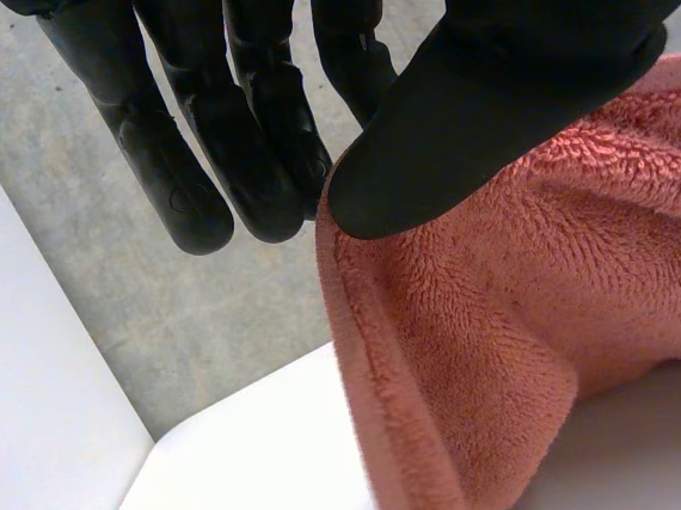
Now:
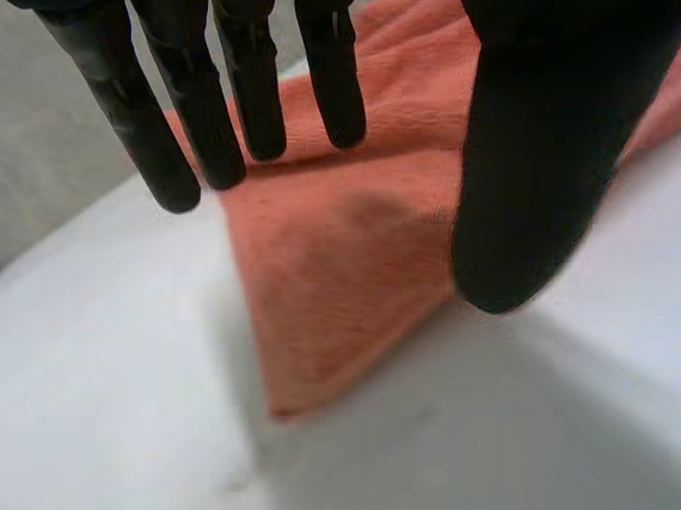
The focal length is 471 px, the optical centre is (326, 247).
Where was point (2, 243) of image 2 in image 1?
[171, 407]
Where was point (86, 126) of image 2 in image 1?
[265, 310]
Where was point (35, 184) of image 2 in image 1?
[210, 357]
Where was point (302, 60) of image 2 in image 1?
hidden
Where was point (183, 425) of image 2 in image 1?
out of view
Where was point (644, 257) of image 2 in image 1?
out of view
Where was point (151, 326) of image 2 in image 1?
out of view
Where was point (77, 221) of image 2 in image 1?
[238, 399]
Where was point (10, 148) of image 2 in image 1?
[198, 323]
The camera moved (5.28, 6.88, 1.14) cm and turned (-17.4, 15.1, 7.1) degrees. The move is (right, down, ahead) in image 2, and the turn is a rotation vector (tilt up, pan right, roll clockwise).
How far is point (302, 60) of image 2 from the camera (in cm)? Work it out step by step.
Match in image 1: hidden, so can't triangulate
Depth by eye: about 65.2 cm
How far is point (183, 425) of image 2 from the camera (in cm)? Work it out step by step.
Match in image 1: out of view, so can't triangulate
Depth by eye: about 17.4 cm
